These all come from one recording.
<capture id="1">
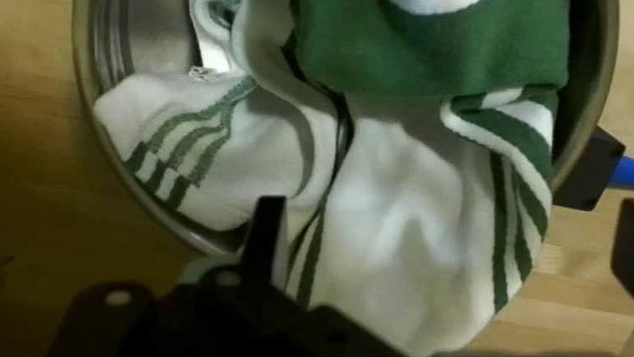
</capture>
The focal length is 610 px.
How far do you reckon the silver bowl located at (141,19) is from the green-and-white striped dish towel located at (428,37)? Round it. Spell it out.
fourteen centimetres
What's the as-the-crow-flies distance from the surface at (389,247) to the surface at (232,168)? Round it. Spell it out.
eight centimetres
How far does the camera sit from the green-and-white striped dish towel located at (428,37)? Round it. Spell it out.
twenty-three centimetres
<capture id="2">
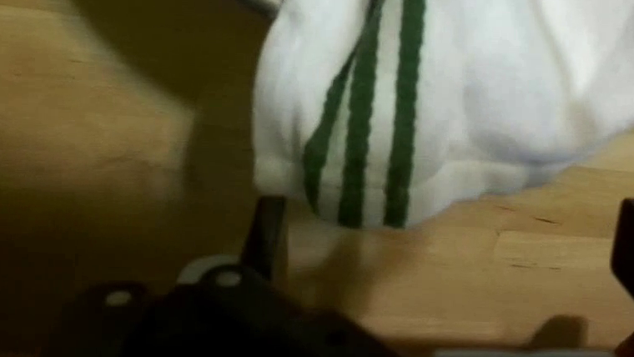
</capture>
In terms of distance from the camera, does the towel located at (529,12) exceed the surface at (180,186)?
no
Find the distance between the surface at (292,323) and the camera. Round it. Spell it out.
ten centimetres
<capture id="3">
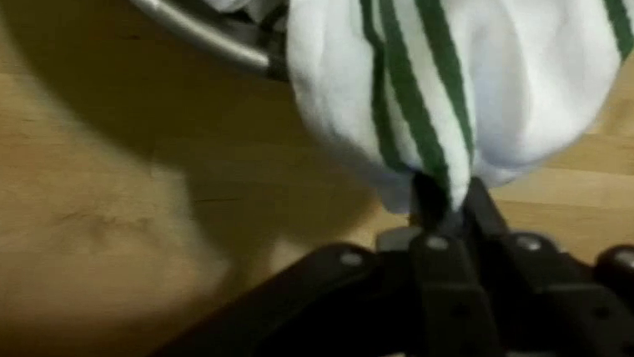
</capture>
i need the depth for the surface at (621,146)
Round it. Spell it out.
thirty-seven centimetres
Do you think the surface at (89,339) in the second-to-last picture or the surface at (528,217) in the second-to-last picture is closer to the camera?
the surface at (89,339) in the second-to-last picture
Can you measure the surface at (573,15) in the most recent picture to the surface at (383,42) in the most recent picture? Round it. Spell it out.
seven centimetres
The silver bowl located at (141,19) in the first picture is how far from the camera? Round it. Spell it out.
twenty-eight centimetres
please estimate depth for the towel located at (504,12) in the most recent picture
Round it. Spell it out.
eighteen centimetres
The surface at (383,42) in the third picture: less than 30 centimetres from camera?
yes
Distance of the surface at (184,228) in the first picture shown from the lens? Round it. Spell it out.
twenty-seven centimetres
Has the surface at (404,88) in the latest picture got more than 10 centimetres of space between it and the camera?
yes
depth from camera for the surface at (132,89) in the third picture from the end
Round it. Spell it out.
twenty-five centimetres
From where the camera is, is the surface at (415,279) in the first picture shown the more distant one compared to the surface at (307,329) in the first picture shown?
yes
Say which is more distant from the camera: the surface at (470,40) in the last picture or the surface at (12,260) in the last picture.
the surface at (12,260) in the last picture
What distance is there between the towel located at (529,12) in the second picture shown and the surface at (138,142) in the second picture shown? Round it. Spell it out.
twenty-one centimetres
